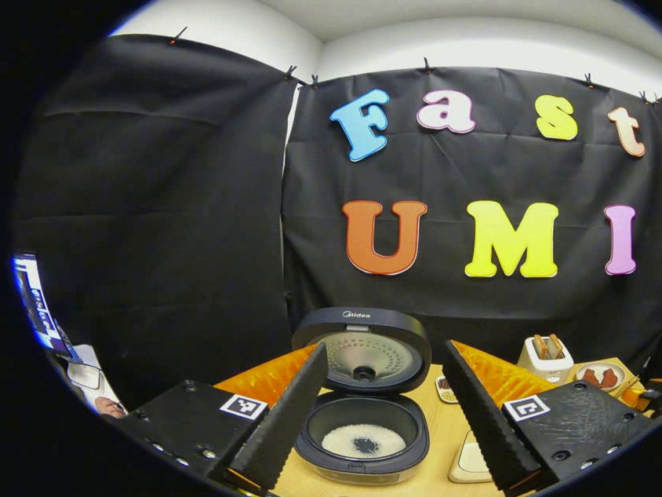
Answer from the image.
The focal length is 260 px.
The distance from the camera to the point at (x=234, y=277) is 88 centimetres.
The point at (x=215, y=369) has a depth from the camera of 80 centimetres.
The camera sees the point at (x=325, y=274) at a depth of 96 centimetres.
